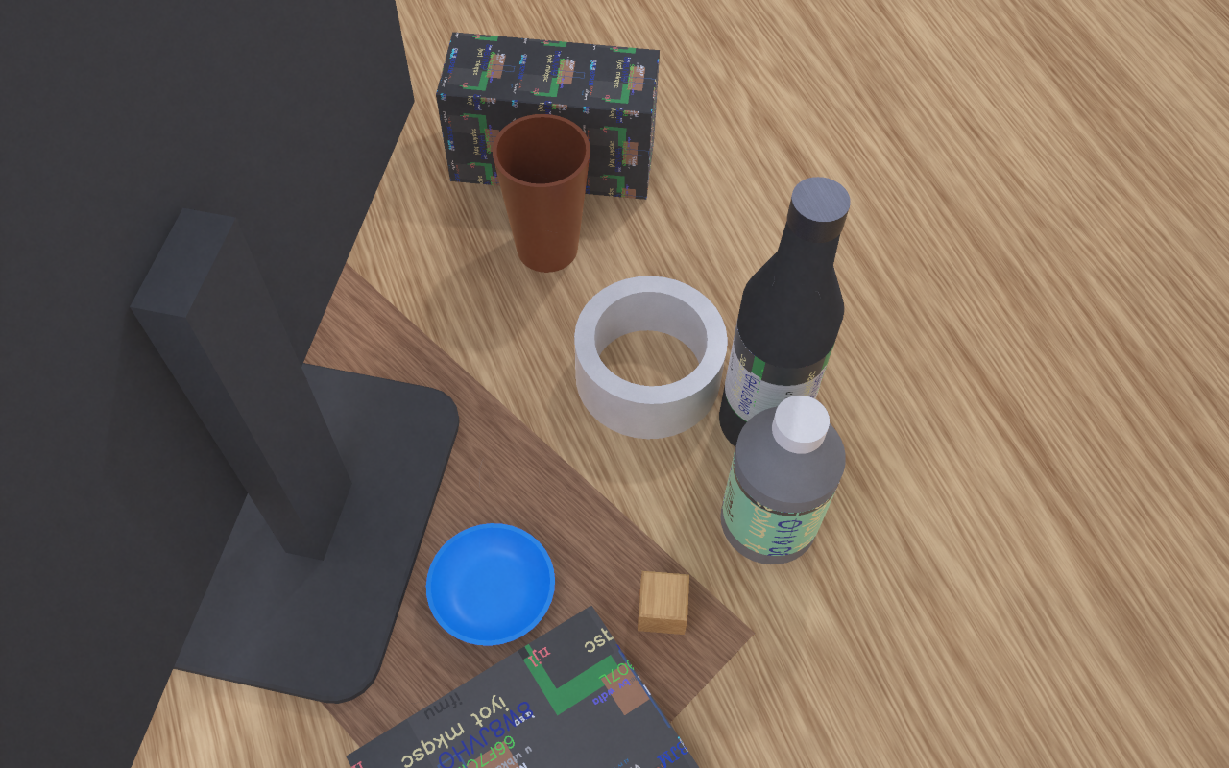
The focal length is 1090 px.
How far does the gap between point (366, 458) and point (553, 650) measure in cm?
18.5

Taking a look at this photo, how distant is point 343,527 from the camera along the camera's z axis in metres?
0.701

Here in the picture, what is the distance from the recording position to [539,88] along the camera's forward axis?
0.789 metres

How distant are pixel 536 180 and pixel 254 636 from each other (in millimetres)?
370

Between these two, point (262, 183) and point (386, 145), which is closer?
point (262, 183)

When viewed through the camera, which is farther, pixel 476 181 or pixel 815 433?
pixel 476 181

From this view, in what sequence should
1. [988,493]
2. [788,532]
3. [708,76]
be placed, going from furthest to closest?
[708,76] → [988,493] → [788,532]

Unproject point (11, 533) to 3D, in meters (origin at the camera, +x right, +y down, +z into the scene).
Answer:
(-0.227, 0.056, 0.411)

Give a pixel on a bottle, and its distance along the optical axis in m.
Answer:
(788, 310), 0.610 m

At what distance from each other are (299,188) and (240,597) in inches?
10.06

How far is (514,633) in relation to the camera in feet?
2.176

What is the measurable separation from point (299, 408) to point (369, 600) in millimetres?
143

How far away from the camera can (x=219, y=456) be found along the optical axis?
57.5 cm

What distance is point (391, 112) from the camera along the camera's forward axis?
73.6 cm

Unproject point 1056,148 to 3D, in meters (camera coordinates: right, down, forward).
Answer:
(0.361, -0.192, 0.893)

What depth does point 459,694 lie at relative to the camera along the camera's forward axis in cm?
63.5

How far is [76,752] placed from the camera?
48.8 cm

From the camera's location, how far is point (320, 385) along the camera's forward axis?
75.5 centimetres
